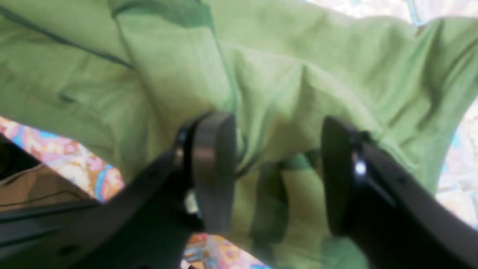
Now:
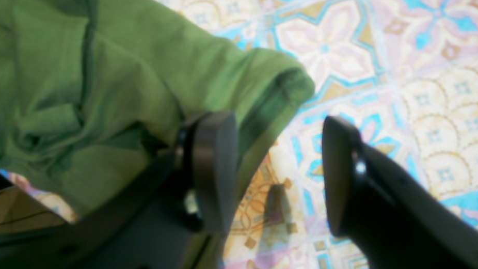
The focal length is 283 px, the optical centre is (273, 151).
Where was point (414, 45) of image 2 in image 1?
out of view
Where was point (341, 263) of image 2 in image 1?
hidden
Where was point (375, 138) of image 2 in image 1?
hidden
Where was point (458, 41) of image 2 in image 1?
out of view
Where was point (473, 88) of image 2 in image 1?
out of view
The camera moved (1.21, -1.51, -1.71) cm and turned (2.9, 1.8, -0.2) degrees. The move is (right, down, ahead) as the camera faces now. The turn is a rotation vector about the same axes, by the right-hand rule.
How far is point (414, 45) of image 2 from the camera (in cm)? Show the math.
Same point in image 1: out of view, so can't triangulate
Estimated depth ~ 21.4 cm
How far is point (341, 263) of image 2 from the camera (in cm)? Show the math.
Same point in image 1: hidden, so can't triangulate
Estimated depth ~ 20.3 cm
